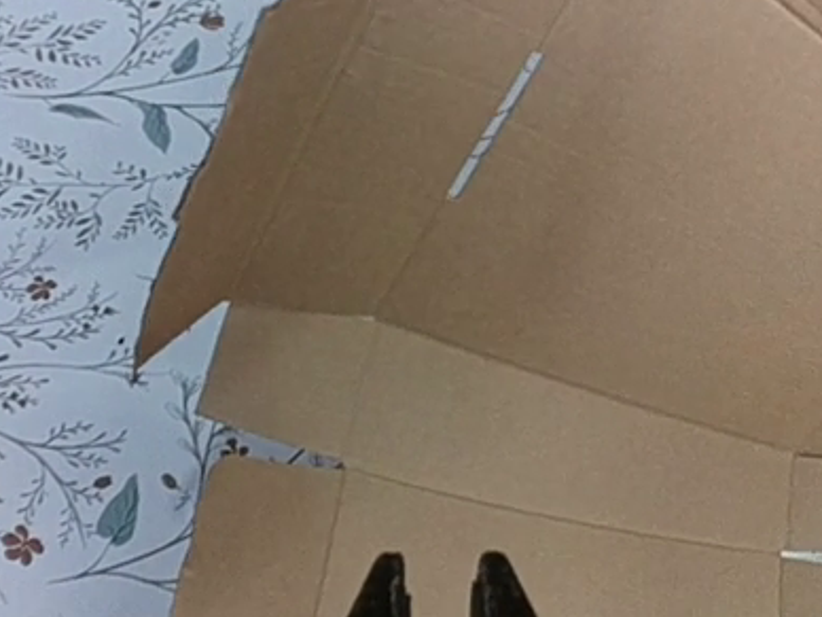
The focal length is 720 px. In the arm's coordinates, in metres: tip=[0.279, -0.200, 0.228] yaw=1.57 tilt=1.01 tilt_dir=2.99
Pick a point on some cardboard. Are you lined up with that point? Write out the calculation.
Cardboard: at (604, 227)
Going straight down, the gripper lands at: (318, 602)
Error right in the image ≈ 0.087 m
Error up in the image ≈ 0.132 m
Image right, in the arm's axes = (cos(yaw), sin(yaw)) = (cos(1.57), sin(1.57)) = (0.001, 1.000)
Image up, in the arm's axes = (-sin(yaw), cos(yaw)) = (-1.000, 0.001)
Move = error right × image right + error up × image up = 0.087 × (0.001, 1.000) + 0.132 × (-1.000, 0.001) = (-0.132, 0.087) m
Goal = tip + move = (0.279, -0.200) + (-0.132, 0.087) = (0.147, -0.113) m
Length of the move = √((-0.132)² + 0.087²) = 0.158 m
Lined up (within 0.02 m)? 0.158 ≥ 0.02, so no
